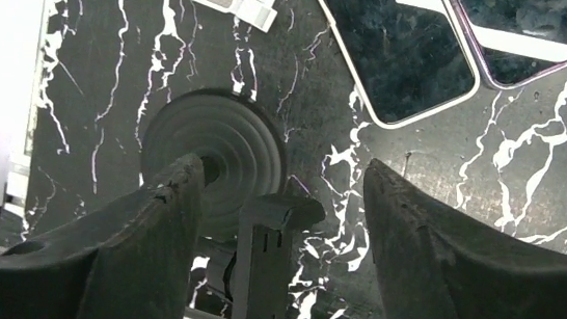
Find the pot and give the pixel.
not visible

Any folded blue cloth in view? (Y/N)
N

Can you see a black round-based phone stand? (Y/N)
Y

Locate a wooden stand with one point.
not in frame

